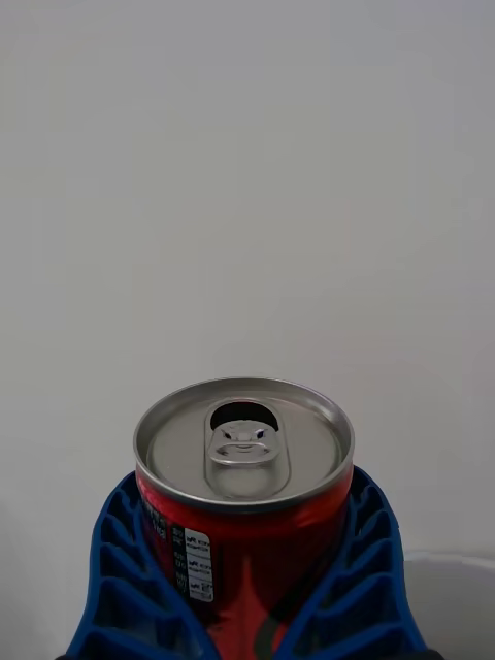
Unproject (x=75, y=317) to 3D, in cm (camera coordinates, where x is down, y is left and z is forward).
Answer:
(-1.2, 15.2, 36.0)

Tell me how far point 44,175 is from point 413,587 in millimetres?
444

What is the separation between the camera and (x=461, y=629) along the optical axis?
265mm

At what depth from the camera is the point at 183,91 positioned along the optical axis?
0.320 metres

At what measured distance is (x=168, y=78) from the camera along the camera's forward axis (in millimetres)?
323

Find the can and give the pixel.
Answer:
[243,496]

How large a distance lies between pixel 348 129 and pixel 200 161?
0.114 meters

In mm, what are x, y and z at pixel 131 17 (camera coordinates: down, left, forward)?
(-261, 95, 333)

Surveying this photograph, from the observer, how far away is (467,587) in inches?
10.33

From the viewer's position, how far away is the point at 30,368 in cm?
37.7

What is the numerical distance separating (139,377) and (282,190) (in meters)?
0.190

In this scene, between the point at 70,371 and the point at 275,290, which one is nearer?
the point at 275,290

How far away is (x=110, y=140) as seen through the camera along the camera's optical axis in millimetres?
343

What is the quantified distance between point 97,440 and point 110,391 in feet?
0.158

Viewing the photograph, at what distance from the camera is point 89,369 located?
0.355m

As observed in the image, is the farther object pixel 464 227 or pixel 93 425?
pixel 93 425

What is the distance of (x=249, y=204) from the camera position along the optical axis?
308 mm
